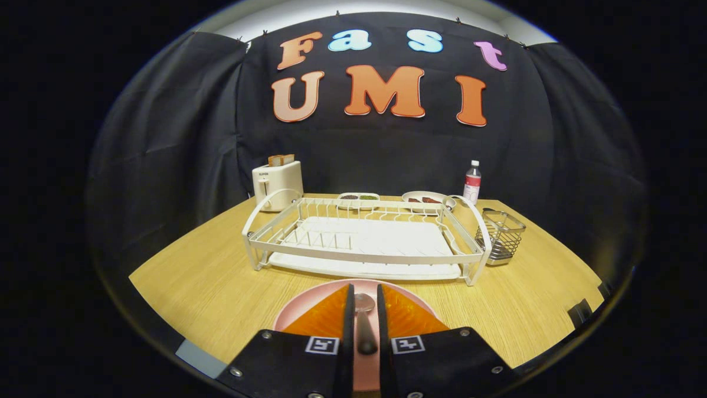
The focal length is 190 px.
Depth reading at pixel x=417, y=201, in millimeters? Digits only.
656

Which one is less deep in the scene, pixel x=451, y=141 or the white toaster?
white toaster

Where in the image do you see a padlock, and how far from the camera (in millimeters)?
padlock not found

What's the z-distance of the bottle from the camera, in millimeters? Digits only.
585

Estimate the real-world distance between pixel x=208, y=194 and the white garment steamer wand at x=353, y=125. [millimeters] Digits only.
not in this picture

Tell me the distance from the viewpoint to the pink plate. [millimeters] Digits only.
204

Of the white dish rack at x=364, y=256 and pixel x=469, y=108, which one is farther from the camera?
pixel x=469, y=108

